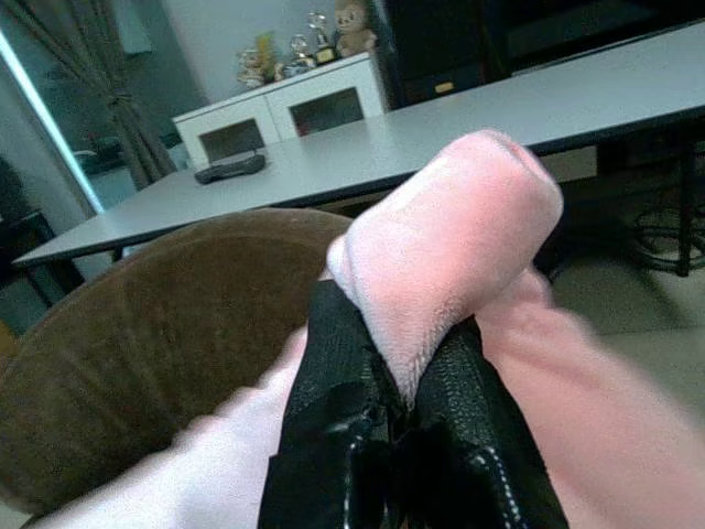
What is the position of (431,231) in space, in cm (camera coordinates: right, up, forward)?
(1.4, 0.5, 7.6)

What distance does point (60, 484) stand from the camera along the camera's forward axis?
760 mm

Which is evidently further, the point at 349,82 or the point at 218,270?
the point at 349,82

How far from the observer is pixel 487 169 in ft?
0.262

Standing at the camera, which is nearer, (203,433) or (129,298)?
(203,433)

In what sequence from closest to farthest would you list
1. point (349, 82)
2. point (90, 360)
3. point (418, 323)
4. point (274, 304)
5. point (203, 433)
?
point (418, 323)
point (203, 433)
point (274, 304)
point (90, 360)
point (349, 82)

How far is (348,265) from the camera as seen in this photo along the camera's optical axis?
0.079 metres

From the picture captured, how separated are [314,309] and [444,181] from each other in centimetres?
3.4

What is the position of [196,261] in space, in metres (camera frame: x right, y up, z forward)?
(-0.262, -0.005, 0.757)

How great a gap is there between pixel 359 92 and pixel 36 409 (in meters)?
1.114

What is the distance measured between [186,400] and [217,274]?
24.1 centimetres

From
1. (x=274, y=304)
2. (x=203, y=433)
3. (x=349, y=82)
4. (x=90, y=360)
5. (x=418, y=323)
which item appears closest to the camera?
(x=418, y=323)

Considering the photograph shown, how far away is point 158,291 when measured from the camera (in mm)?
781

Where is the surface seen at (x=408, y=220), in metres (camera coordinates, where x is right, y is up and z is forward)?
(0.010, 0.007, 0.079)

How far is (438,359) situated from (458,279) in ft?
0.044

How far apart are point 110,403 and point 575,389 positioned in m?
0.862

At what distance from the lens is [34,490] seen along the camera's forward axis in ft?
2.442

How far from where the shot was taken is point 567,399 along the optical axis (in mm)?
112

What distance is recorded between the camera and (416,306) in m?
0.068

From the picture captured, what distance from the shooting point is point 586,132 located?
656mm

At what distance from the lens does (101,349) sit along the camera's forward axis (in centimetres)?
78.7

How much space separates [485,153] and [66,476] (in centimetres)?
94.0
